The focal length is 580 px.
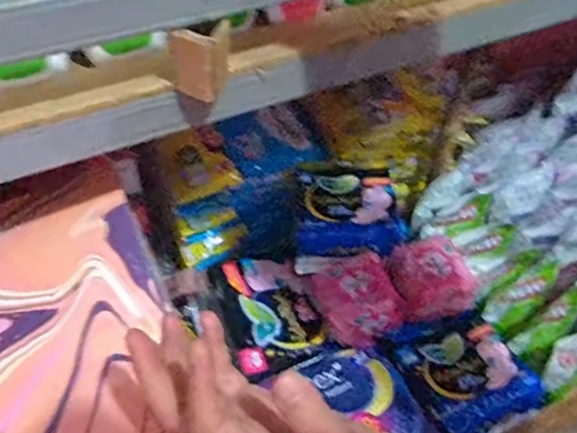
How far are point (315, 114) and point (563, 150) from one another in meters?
0.367

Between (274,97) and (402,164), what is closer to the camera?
(274,97)

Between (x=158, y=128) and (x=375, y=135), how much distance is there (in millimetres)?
405

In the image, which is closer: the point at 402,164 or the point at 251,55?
the point at 251,55

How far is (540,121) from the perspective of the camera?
2.812ft

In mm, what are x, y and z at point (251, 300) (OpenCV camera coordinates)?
(-45, 103, 705)

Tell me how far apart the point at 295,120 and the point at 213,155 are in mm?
112

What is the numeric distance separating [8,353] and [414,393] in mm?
410

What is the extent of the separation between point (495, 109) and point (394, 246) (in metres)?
0.307

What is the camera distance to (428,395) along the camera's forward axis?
24.22 inches

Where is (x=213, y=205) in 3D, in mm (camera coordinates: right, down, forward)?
(-94, -14, 710)

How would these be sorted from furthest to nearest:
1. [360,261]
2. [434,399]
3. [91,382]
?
1. [360,261]
2. [434,399]
3. [91,382]

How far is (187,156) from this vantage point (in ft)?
2.267

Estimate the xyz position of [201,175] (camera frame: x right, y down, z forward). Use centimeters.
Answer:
(-10.6, -5.0, 69.7)

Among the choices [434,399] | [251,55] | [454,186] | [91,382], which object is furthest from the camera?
[454,186]

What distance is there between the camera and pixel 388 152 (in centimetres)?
78.8

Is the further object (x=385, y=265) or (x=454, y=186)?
(x=454, y=186)

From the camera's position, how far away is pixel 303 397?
0.870ft

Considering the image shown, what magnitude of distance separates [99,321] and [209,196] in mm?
341

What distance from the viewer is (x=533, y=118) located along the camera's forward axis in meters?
0.863

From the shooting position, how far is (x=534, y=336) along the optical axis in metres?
0.671

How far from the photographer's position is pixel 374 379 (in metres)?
0.627

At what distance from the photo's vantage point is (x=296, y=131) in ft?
2.364
